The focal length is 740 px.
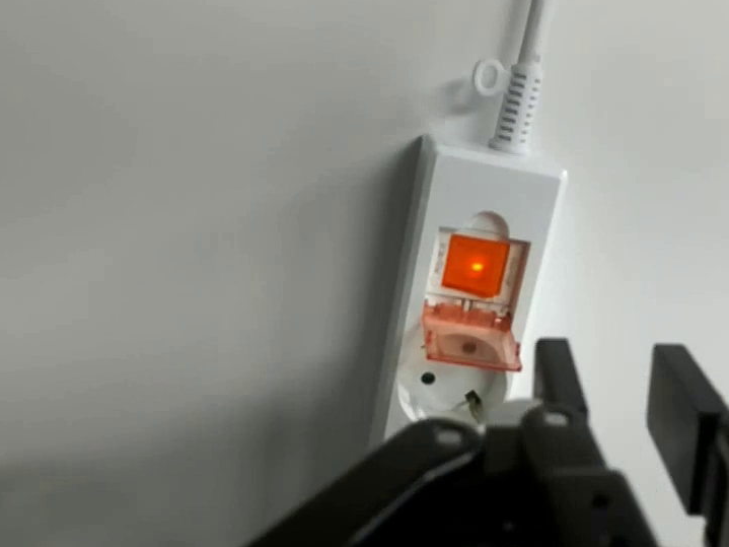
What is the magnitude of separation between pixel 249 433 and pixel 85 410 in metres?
0.064

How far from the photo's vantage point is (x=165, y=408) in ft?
1.040

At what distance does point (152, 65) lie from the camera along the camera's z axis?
0.909ft

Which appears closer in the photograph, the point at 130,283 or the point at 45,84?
the point at 45,84

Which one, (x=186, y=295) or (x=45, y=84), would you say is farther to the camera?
(x=186, y=295)

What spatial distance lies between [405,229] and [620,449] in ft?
0.464

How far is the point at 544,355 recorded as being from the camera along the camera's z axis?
0.155 meters

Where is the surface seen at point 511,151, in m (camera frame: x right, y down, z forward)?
(0.052, -0.044, 0.263)

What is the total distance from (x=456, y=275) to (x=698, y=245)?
0.357 feet

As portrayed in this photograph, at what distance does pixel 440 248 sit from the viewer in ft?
0.856

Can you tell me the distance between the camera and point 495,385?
28.1cm

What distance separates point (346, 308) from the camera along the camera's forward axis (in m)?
0.302

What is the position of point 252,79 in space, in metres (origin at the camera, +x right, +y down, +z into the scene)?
(-0.038, -0.068, 0.277)

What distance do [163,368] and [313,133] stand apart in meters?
0.112

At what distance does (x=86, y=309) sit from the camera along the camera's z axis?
305 mm

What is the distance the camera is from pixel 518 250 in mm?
259

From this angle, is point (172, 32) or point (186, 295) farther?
point (186, 295)

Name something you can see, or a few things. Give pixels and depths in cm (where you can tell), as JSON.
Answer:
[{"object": "orange-red switch", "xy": [475, 264], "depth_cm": 26.2}, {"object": "clear reddish cover", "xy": [471, 335]}]
